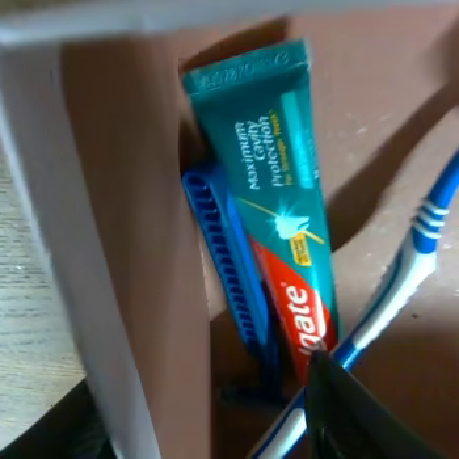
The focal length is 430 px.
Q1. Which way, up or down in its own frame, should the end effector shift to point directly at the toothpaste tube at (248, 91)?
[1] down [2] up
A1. [2] up

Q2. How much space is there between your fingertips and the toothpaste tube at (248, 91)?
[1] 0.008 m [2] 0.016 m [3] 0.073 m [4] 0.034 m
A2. [3] 0.073 m

